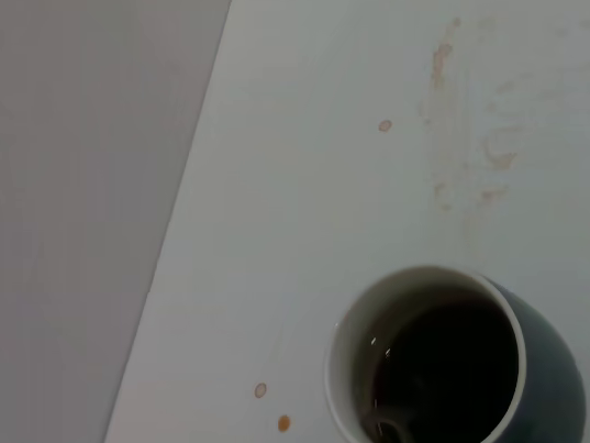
Along the camera's viewing axis, pixel (x=346, y=155) is 43 cm out.
Seen from the camera, pixel (x=564, y=263) lies at a depth of 33 cm.
A straight line from pixel (x=297, y=289) to pixel (x=45, y=17) would be 23 cm long.
The estimated depth of pixel (x=369, y=257) from the camera is 39 cm.
The camera's distance to pixel (x=297, y=289) comes out to 41 cm.
In this image, the depth of pixel (x=45, y=17) is roughly 41 cm.
Looking through the camera, pixel (x=207, y=262) is about 46 cm away.
In camera coordinates, pixel (x=388, y=106) has a depth of 43 cm.
